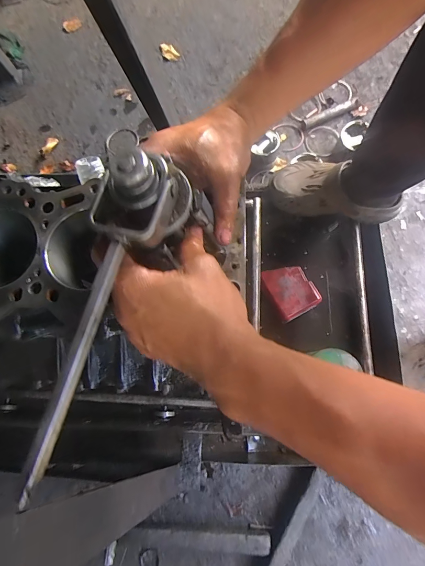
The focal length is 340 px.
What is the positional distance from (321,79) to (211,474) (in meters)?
0.788

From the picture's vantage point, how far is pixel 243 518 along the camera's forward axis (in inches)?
29.58

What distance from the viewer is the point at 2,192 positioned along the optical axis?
0.389 m

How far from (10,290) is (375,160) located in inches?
22.09

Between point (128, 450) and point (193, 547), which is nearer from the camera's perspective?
point (193, 547)

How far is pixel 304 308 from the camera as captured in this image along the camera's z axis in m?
0.801

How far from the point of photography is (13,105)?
106.7 centimetres

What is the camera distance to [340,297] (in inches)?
33.46

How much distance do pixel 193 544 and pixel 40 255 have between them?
0.693 m

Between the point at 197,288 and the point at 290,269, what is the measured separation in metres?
0.633

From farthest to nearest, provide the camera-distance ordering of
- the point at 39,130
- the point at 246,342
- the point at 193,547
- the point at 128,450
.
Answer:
the point at 39,130 → the point at 128,450 → the point at 193,547 → the point at 246,342

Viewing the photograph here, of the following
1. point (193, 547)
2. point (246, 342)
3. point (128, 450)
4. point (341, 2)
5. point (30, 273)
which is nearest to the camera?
point (246, 342)

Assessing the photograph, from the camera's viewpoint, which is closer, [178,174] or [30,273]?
[178,174]

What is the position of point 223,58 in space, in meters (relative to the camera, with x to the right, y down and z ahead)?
(0.035, -0.699, 1.043)

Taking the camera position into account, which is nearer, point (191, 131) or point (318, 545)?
point (191, 131)

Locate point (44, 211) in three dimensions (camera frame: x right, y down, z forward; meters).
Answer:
(-0.192, -0.082, 0.385)

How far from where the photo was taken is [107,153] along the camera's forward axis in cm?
99.5

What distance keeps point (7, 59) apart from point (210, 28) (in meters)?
0.645

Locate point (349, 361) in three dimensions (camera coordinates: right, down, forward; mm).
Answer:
(245, 141, 601)

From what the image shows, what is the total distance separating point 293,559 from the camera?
723 millimetres

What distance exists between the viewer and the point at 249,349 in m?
0.197

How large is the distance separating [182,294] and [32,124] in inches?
44.24

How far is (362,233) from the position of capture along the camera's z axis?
2.457 ft
